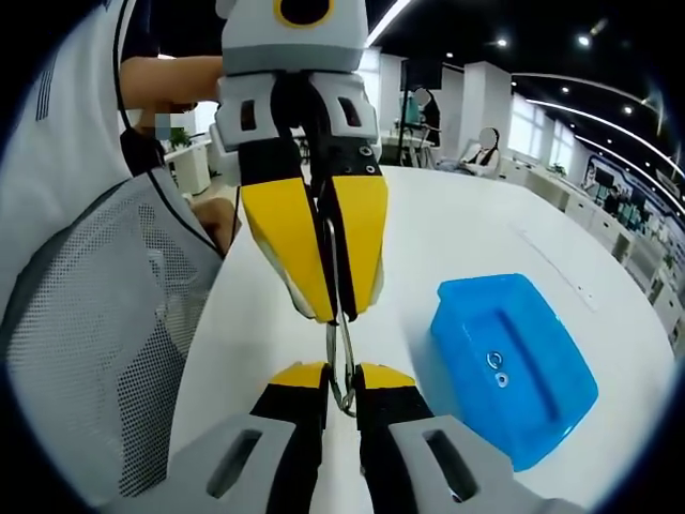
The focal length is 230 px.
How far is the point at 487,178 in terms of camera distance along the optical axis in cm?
201.7

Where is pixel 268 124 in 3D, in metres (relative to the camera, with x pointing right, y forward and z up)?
(-0.031, 0.076, 0.056)

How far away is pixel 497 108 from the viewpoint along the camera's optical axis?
2.727 metres

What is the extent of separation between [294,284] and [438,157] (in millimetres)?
2837

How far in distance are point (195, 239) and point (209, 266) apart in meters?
0.043

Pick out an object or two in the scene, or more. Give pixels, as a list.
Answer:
- tweezers (339,348)

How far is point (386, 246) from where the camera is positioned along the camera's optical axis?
0.322 meters

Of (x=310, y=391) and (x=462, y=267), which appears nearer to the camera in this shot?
(x=310, y=391)

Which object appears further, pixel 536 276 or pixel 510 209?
pixel 510 209

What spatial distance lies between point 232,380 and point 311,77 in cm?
22.0

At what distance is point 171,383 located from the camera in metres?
0.163

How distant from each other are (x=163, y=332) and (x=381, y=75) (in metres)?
4.756

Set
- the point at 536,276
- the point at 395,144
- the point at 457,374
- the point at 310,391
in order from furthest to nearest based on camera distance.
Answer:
the point at 395,144, the point at 536,276, the point at 457,374, the point at 310,391

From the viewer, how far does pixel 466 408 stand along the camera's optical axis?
0.427 feet

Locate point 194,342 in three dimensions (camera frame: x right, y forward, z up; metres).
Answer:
(-0.146, 0.176, -0.077)

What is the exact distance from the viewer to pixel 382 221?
75mm

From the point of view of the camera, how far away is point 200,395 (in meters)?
0.135

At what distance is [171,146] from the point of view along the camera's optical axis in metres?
2.465
